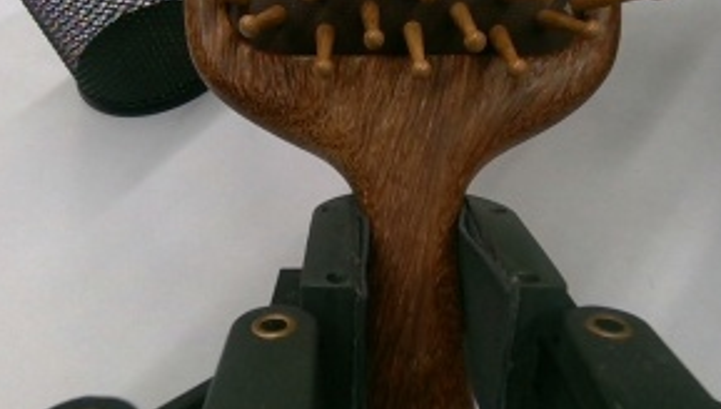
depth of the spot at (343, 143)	8.5 cm
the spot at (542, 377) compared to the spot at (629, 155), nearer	the spot at (542, 377)
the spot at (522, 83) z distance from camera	8.6 cm
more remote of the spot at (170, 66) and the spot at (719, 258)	the spot at (170, 66)
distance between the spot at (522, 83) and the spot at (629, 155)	13.6 cm
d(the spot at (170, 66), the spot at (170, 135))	3.2 cm
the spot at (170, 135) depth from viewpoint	24.0 cm
